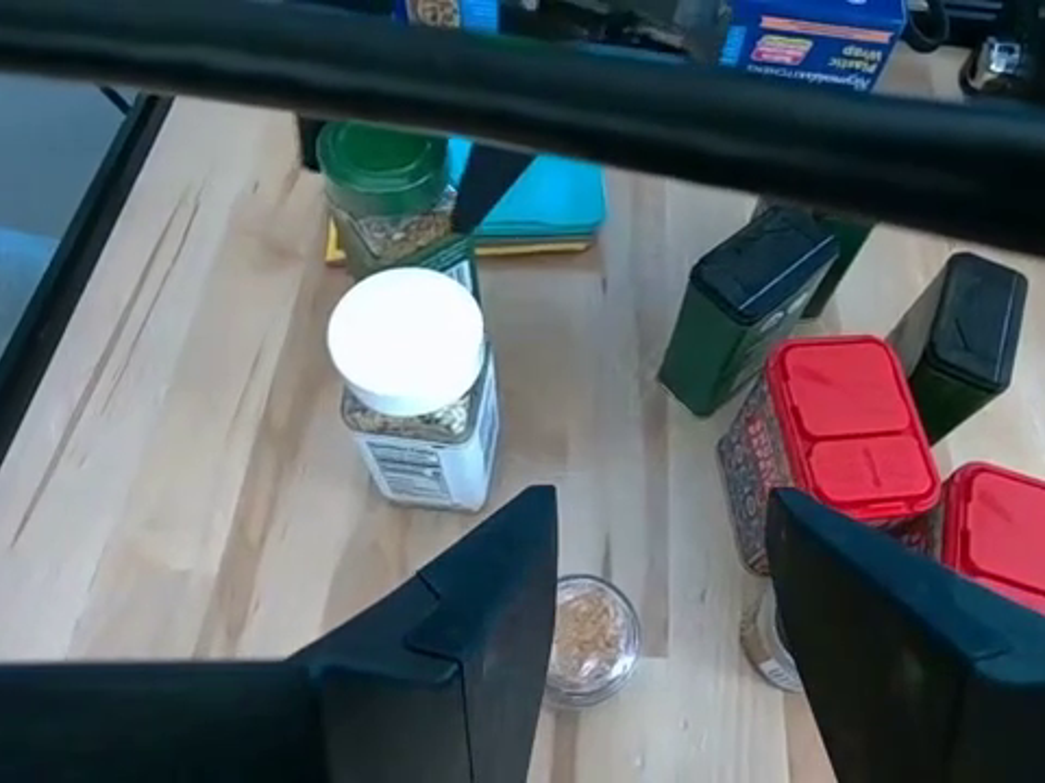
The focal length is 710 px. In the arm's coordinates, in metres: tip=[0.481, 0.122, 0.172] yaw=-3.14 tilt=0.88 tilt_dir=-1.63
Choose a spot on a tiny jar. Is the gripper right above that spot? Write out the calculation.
Tiny jar: at (588, 638)
Going straight down, the gripper lands at: (601, 653)
Gap right in the picture ≈ -0.004 m
Gap up in the picture ≈ 0.004 m
Picture right, in the arm's axes = (cos(yaw), sin(yaw)) = (cos(-3.14), sin(-3.14)) = (-1.000, -0.002)
Picture up, in the arm's axes = (-sin(yaw), cos(yaw)) = (0.002, -1.000)
Move = gap right × picture right + gap up × picture up = -0.004 × (-1.000, -0.002) + 0.004 × (0.002, -1.000) = (0.004, -0.004) m
Target = tip + move = (0.481, 0.122) + (0.004, -0.004) = (0.485, 0.118) m
Length of the move = √(0.004² + (-0.004)²) = 0.006 m
Lined up (within 0.02 m)? 0.006 < 0.02, so yes
